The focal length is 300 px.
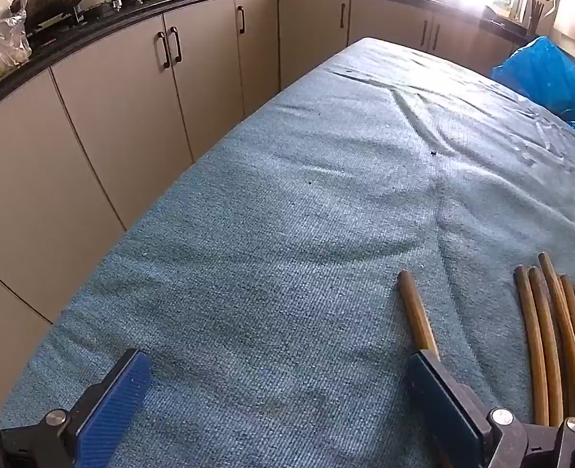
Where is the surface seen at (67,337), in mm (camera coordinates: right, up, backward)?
(-101, -45, -105)

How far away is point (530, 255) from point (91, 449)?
0.232 m

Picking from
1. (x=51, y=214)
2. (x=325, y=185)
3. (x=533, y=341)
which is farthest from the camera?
(x=51, y=214)

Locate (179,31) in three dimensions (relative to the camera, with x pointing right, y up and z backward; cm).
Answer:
(-33.5, 65.9, -76.5)

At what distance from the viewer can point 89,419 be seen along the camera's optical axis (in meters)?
0.059

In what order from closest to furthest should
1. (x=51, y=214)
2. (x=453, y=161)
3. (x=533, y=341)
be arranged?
1. (x=533, y=341)
2. (x=453, y=161)
3. (x=51, y=214)

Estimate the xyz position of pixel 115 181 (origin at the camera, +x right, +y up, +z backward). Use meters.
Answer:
(-0.513, 0.168, -0.796)

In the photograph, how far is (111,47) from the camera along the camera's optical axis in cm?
58.0

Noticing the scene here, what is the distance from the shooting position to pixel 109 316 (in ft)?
0.372

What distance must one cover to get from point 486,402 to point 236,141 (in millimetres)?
205

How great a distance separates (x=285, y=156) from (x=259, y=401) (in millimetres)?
141

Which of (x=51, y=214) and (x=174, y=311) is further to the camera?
(x=51, y=214)

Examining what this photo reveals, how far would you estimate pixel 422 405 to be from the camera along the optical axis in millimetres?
88

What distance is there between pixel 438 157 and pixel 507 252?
8.7cm

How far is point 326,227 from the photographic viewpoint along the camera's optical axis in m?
0.149

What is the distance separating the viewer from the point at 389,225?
0.501 feet

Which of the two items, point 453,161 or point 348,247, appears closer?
point 348,247

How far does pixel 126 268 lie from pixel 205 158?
0.087 meters

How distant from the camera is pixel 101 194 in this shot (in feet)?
2.484

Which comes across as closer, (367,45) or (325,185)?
(325,185)

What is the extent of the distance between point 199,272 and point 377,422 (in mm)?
97

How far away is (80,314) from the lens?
0.369ft

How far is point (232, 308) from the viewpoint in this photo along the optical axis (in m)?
0.119
